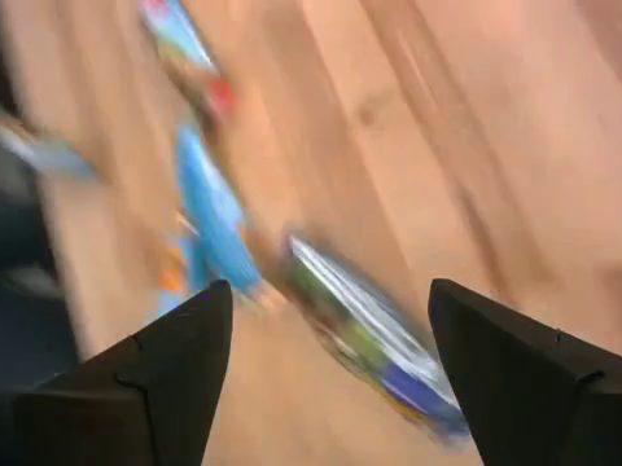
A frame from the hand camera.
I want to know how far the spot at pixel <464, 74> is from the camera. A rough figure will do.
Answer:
The spot at pixel <464, 74> sits about 20 cm away.
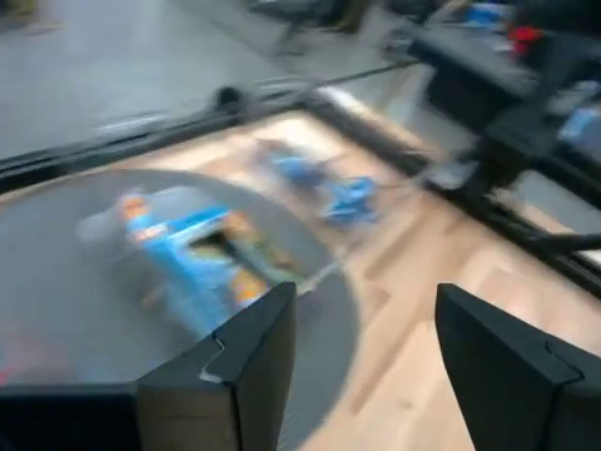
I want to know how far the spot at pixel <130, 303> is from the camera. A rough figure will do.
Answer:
The spot at pixel <130, 303> sits about 39 cm away.
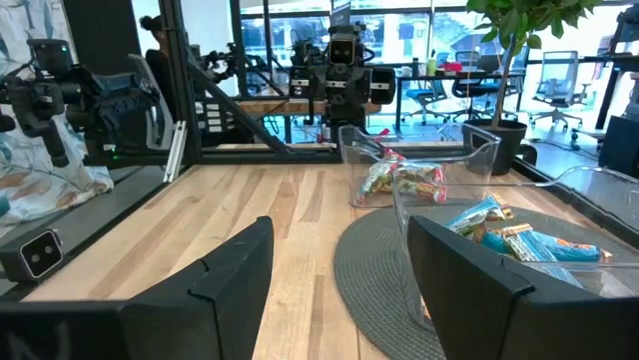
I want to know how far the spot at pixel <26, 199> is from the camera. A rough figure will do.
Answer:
The spot at pixel <26, 199> sits about 256 cm away.
